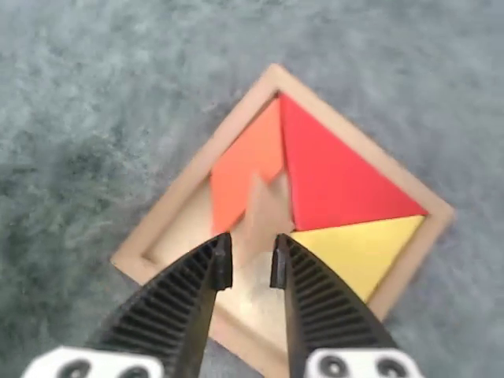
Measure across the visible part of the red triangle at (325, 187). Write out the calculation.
Actual size ≈ 4.8 cm
Edge pixels: (295, 225), (355, 152)
Apparent size = sqrt((355 - 295)^2 + (225 - 152)^2) = 94 px
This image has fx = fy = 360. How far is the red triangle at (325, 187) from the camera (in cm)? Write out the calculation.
Distance from the camera = focal length * actual size / apparent size = 360 * 4.8 / 94 = 18.4 cm
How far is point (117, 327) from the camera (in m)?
0.086
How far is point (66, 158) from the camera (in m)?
0.172
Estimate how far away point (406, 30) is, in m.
0.199
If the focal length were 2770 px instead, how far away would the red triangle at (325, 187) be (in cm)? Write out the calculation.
Distance from the camera = focal length * actual size / apparent size = 2770 * 4.8 / 94 = 141.4 cm
